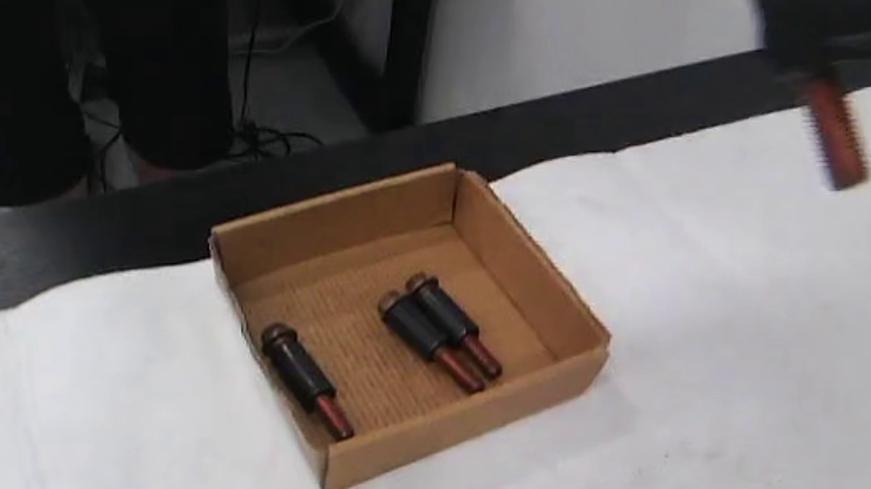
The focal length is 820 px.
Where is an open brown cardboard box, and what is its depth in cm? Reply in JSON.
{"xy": [456, 427], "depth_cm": 38.8}
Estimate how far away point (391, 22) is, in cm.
155.5
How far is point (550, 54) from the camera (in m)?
1.207
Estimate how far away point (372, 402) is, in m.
0.418
